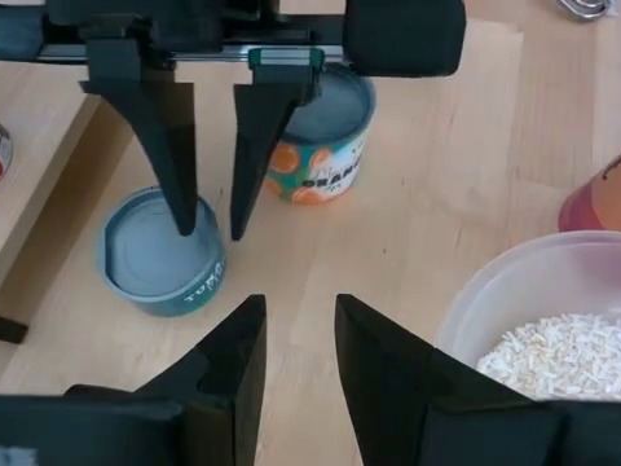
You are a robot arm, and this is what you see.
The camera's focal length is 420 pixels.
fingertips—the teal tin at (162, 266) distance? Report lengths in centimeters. 11.9 cm
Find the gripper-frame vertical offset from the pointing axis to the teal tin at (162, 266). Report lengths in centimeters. down by 3.1 cm
